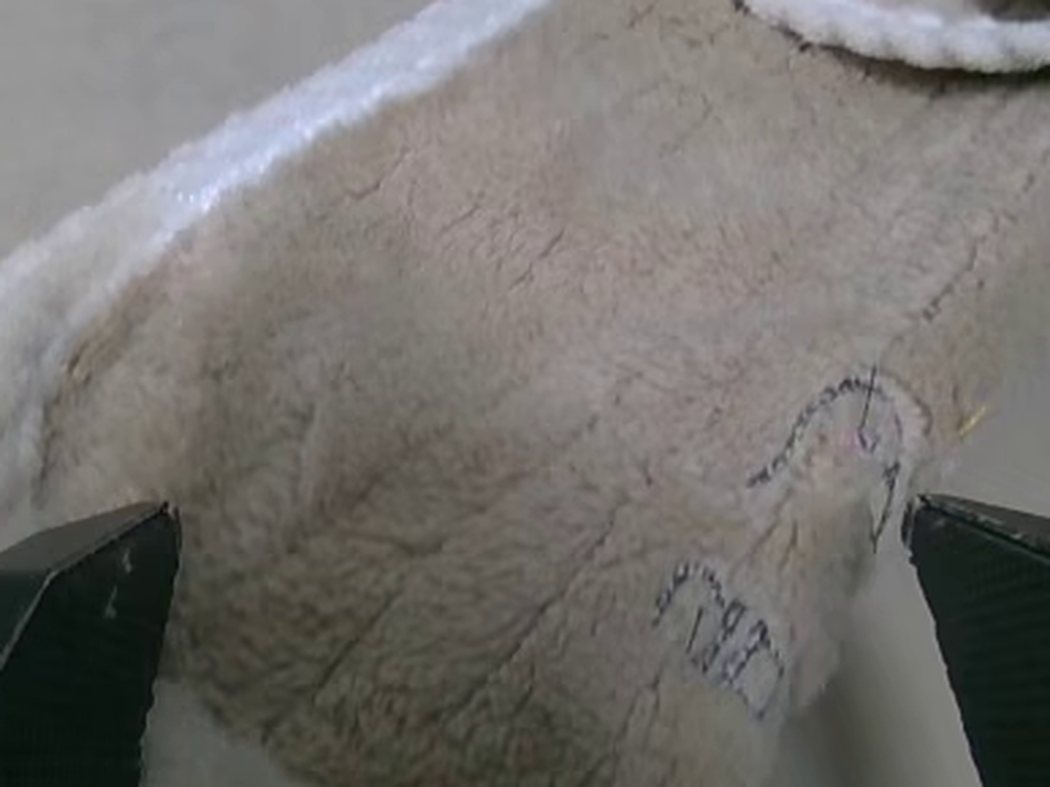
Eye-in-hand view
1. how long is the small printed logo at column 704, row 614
1.4 cm.
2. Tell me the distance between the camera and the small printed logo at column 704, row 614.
10.0 cm.
